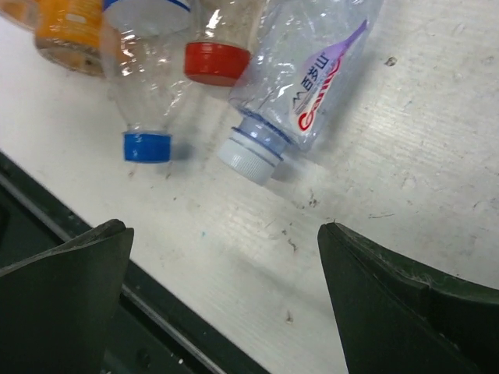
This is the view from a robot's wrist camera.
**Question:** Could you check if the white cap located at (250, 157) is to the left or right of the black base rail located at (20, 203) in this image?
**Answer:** right

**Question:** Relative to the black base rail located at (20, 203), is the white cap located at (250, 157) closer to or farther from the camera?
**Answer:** closer

